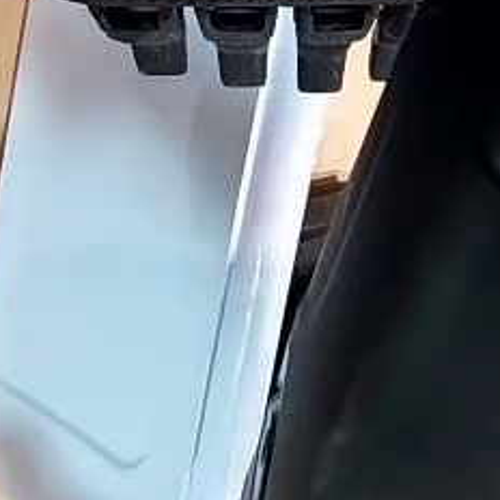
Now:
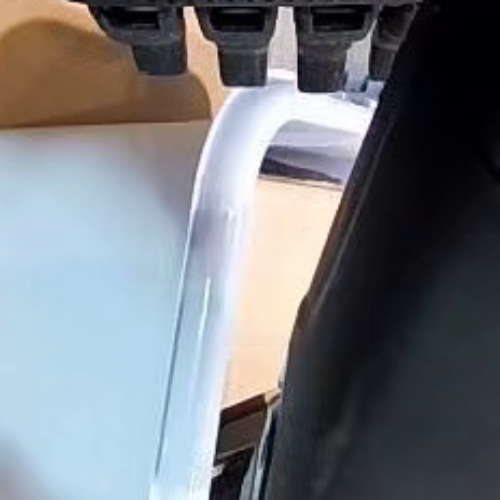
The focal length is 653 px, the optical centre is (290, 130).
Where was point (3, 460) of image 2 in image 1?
[29, 438]
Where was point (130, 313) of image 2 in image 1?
[178, 293]
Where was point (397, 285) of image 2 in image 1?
on the gripper
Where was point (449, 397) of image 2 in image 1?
on the gripper
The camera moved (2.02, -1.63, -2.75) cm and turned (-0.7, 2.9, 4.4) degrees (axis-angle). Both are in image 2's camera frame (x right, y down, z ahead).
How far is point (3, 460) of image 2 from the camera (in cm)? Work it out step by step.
Same point in image 1: (29, 438)
Lens distortion: small
Without the rotation = (29, 438) rotated by (0.7, -2.9, -4.4) degrees = (16, 455)
Disparity in x = 16 - 3 = 13 px
Pixels from centre = 16 - 290 = -274 px
Depth = (focal length × move right - pixels from centre × move ahead) / disparity = (653 × 2.02 - (-274) × (-2.75)) / 13 = (1319.06 - 753.5) / 13 = 565.56 / 13 = 43.5 cm
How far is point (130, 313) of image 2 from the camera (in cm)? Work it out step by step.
Same point in image 1: (178, 293)
Lens distortion: small
Without the rotation = (178, 293) rotated by (0.7, -2.9, -4.4) degrees = (157, 295)
Disparity in x = 157 - 130 = 27 px
Pixels from centre = 157 - 290 = -133 px
Depth = (focal length × move right - pixels from centre × move ahead) / disparity = (653 × 2.02 - (-133) × (-2.75)) / 27 = (1319.06 - 365.75) / 27 = 953.31 / 27 = 35.3 cm
